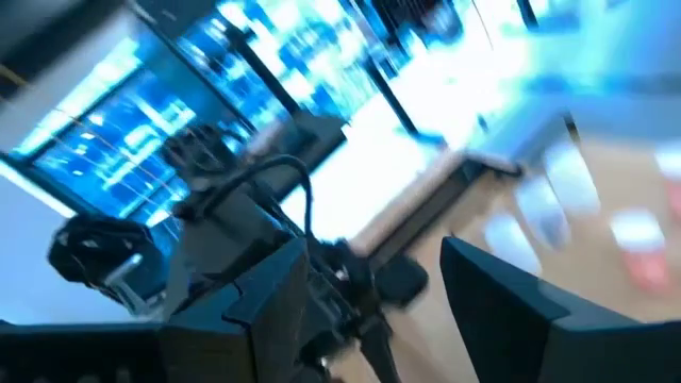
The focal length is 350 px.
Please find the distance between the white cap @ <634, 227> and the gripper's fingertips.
roughly 23.5 centimetres

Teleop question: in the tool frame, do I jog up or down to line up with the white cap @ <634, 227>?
down

